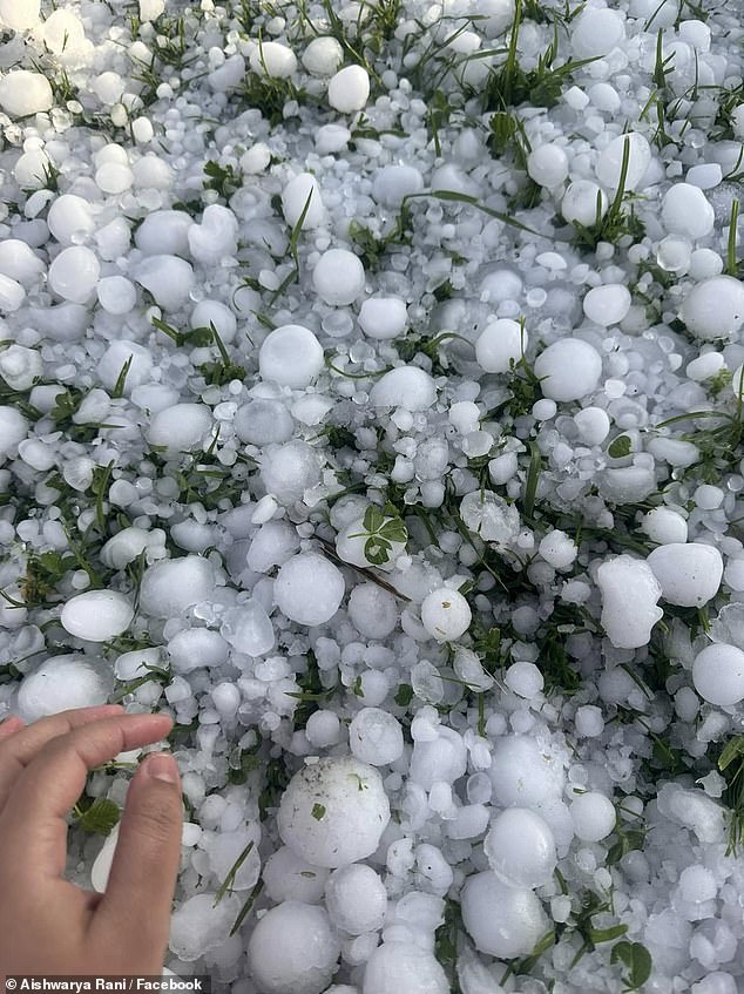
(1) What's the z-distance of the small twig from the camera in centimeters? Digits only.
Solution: 37.7
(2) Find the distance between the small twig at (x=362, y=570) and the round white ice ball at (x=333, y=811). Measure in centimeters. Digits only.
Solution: 8.8
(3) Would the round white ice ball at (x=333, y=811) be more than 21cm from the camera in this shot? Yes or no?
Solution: yes
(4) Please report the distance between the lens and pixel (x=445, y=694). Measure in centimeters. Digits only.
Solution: 36.0
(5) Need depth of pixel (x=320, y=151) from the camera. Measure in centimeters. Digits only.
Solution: 45.4
